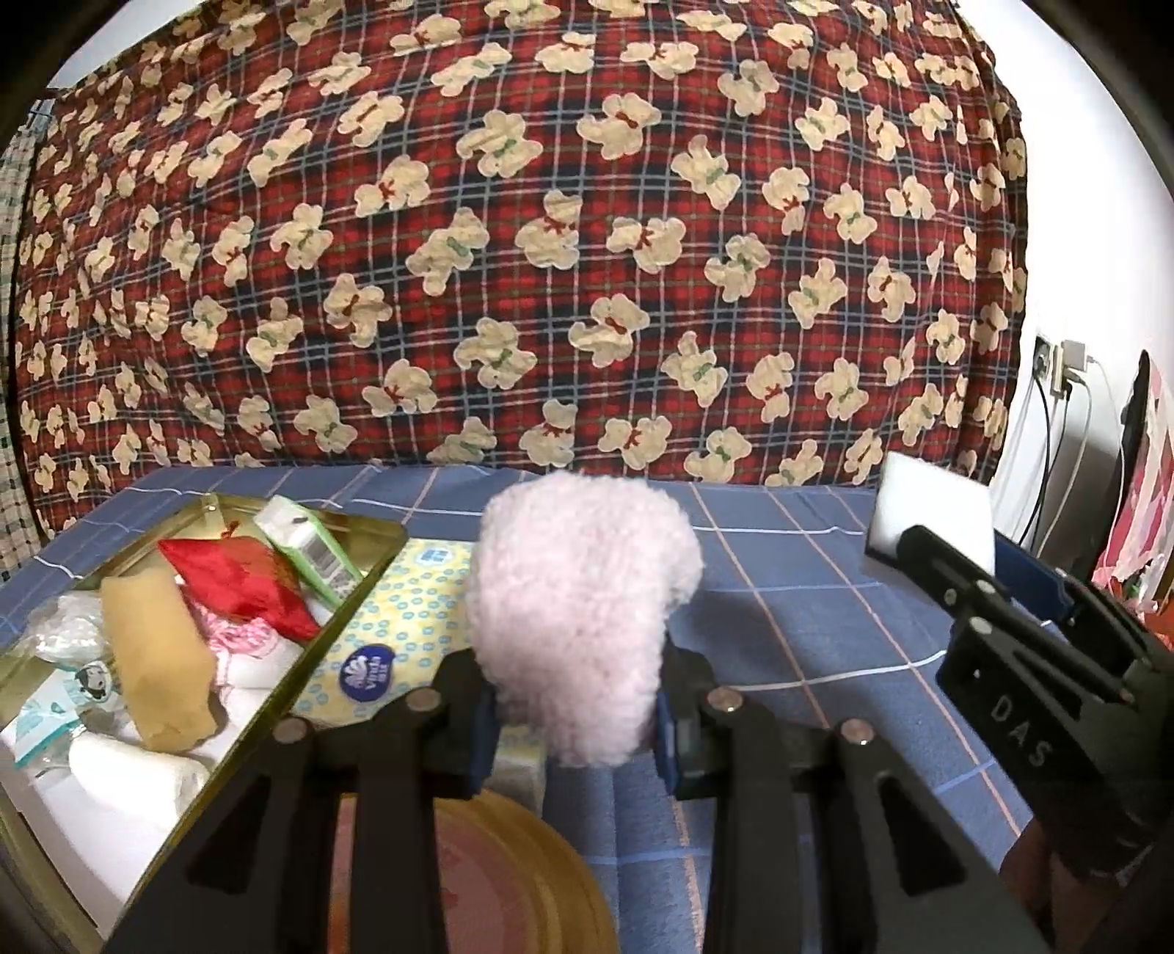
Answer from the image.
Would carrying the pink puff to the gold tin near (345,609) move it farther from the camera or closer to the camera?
farther

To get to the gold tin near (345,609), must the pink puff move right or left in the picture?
left

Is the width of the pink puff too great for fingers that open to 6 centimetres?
No

